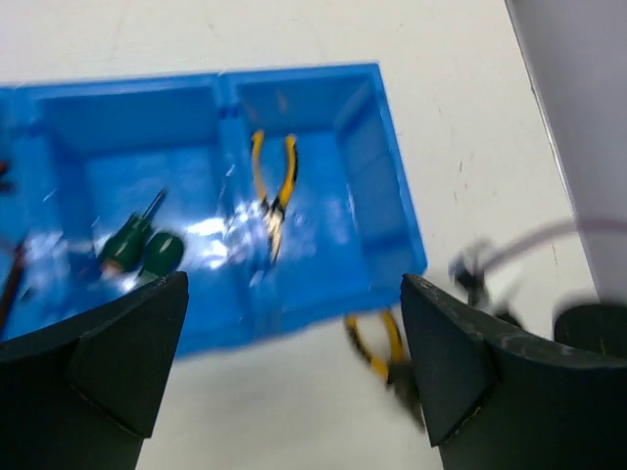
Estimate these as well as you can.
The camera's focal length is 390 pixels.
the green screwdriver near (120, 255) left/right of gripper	left
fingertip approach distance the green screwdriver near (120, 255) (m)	0.132
